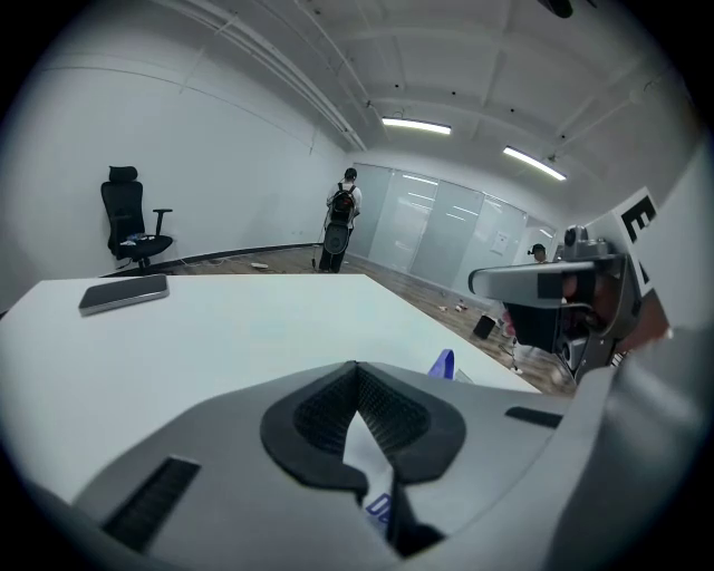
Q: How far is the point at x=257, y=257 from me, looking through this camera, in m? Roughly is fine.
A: 2.51m
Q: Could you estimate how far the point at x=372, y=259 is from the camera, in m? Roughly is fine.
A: 4.30m
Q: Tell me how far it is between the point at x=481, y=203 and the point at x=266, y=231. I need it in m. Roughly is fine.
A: 4.47m
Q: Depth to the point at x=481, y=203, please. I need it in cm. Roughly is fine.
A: 305cm
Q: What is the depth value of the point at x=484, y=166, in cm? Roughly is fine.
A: 280cm
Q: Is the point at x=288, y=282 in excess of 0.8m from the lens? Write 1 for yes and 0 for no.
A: 0
